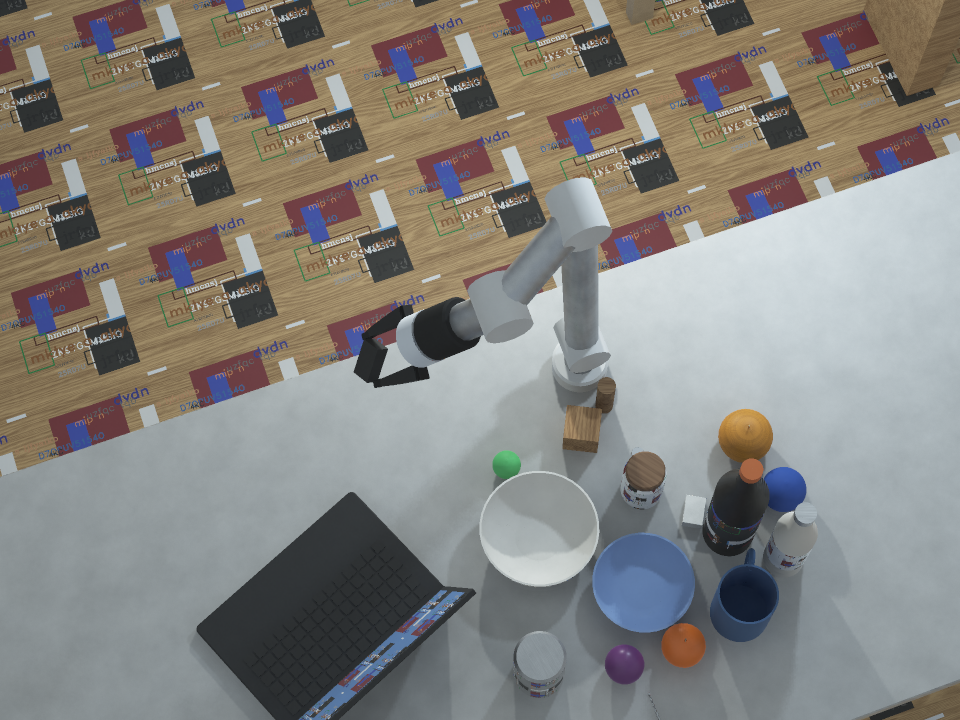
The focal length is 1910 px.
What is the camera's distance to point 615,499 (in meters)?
2.85

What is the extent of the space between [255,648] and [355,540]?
214 millimetres

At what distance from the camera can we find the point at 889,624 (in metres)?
2.77

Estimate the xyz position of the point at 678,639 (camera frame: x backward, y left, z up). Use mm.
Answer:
(-2713, -282, -397)

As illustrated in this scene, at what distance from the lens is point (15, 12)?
398.6 centimetres

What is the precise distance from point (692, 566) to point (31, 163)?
5.755 feet

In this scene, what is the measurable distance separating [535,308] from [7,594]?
90.3 cm

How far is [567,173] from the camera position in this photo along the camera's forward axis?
383.2 centimetres

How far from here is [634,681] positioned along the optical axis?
272.0 centimetres

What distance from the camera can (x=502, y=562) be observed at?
2.79 meters

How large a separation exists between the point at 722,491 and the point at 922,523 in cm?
37.9

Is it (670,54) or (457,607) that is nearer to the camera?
(457,607)

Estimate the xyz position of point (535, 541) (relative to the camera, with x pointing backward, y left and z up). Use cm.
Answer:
(-282.3, -8.2, -26.8)

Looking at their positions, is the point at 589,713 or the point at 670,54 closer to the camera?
the point at 589,713

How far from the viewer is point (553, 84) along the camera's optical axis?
3.91 meters

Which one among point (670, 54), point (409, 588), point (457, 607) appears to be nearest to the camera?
point (457, 607)

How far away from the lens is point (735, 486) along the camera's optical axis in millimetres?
2606
